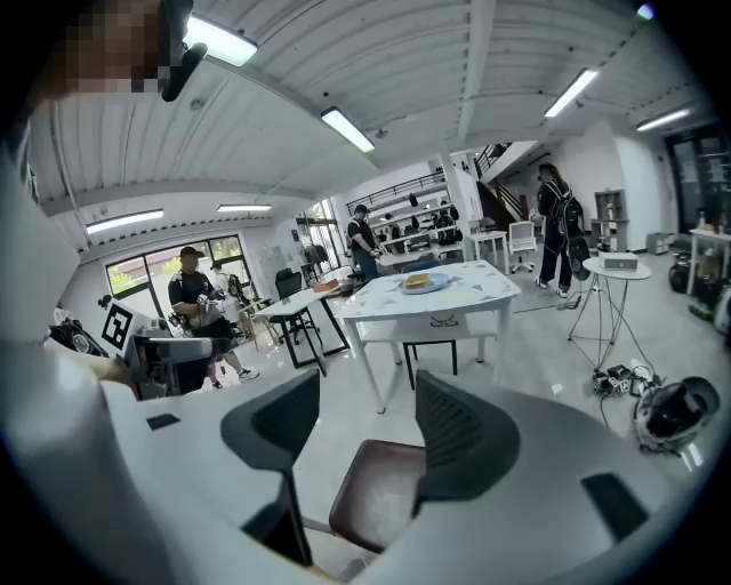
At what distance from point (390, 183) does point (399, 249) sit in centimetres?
533.0

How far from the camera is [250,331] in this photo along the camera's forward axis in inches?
115.65

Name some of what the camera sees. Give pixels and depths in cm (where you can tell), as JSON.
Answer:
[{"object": "seat", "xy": [383, 491]}, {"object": "table", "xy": [442, 295], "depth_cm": 65.2}]

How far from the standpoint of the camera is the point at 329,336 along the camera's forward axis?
2.341m

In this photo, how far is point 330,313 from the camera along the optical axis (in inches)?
70.19

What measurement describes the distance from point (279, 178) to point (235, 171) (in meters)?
0.944

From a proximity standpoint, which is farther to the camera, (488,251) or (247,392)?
(488,251)

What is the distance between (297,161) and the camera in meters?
2.536

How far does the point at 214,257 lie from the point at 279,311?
13.531 feet

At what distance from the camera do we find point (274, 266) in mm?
4825

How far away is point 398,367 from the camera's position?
4.641ft

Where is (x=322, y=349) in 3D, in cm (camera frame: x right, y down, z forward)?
(-54.0, 73.1, 204.8)

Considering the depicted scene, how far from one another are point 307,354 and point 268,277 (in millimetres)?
3629

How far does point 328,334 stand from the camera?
2413 millimetres

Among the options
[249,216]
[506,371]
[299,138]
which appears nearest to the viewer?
[506,371]

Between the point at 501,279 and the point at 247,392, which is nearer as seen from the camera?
the point at 501,279

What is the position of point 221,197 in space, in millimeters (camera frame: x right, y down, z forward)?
(-2775, -1785, 2481)

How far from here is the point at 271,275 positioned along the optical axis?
474.8 centimetres
